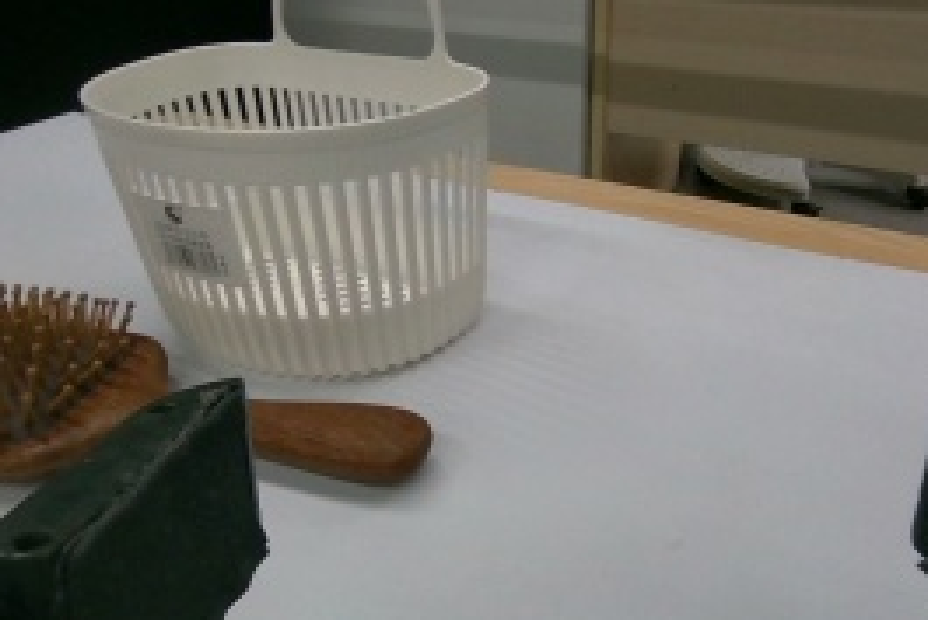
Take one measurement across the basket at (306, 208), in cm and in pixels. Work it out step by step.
True size ≈ 14.3 cm
Opposite edges: (133, 238), (485, 100)
Size in pixels = √((485 − 133)² + (238 − 100)²) = 378 px
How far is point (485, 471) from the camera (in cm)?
25.5
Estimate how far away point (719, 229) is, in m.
0.450
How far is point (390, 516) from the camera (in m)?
0.238
